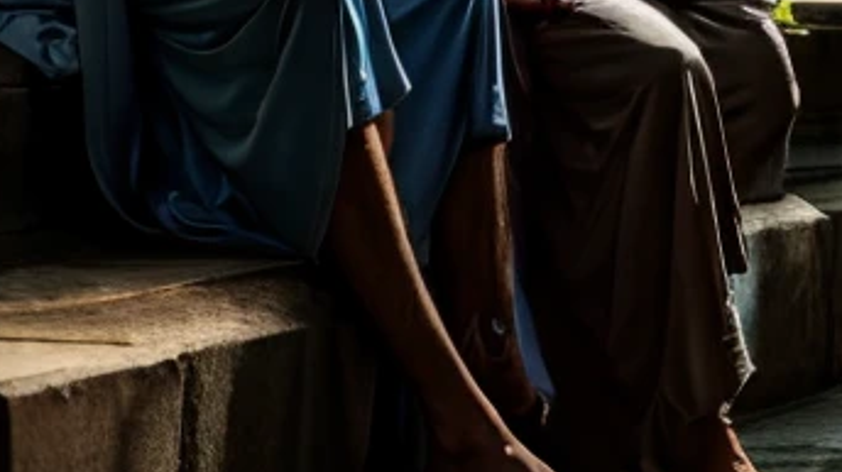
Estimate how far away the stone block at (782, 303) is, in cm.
620.7
